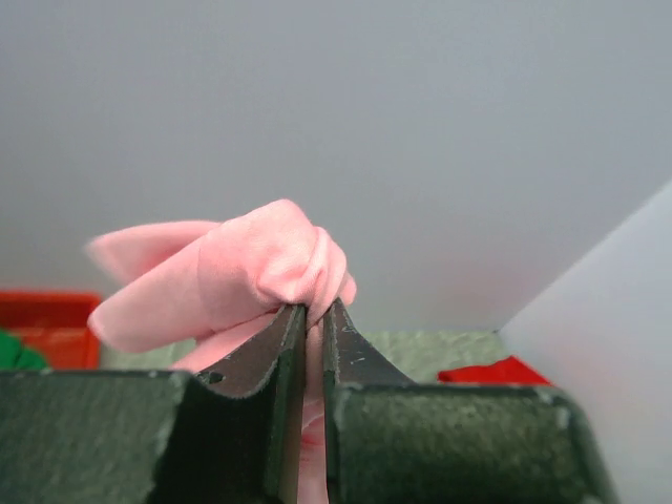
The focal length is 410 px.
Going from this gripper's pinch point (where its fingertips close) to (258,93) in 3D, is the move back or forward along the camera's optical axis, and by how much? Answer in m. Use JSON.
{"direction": "forward", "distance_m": 0.290}

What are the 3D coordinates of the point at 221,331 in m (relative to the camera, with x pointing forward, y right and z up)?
(0.156, -0.043, -0.029)

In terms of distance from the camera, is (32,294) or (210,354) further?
(32,294)

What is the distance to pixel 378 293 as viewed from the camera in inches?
30.83

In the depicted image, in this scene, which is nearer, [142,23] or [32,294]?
[142,23]

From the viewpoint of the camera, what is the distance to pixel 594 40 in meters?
0.491

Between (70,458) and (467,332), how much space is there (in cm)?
104.6

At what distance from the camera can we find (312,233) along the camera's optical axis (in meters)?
0.145

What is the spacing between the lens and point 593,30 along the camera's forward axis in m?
0.482

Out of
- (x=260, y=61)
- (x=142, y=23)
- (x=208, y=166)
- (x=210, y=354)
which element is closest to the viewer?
(x=210, y=354)

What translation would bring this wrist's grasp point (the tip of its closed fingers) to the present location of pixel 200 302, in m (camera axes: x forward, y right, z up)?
(0.001, -0.043, 0.000)

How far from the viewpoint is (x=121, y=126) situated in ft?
1.400

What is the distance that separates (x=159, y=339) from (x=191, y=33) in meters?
0.330

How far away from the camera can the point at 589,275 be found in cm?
86.8

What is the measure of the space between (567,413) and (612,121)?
72.5cm

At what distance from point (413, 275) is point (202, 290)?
0.652m

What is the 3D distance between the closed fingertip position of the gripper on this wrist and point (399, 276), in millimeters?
625

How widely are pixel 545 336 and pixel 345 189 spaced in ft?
2.185

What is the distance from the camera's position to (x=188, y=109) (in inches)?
17.01

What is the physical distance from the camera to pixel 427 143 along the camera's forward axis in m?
0.546

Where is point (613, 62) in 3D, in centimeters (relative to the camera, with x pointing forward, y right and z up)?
(52.4, 36.0, 24.8)

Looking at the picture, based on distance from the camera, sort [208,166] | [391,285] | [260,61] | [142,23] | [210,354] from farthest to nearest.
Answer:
[391,285] > [208,166] > [260,61] > [142,23] > [210,354]

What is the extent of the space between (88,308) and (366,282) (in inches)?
17.58

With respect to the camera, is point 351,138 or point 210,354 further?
point 351,138

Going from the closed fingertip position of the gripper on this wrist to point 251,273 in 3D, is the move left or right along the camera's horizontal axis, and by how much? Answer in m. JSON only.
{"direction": "left", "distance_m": 0.022}

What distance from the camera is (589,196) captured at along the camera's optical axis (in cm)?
72.8

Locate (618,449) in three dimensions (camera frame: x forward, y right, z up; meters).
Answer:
(0.790, 0.553, -0.380)
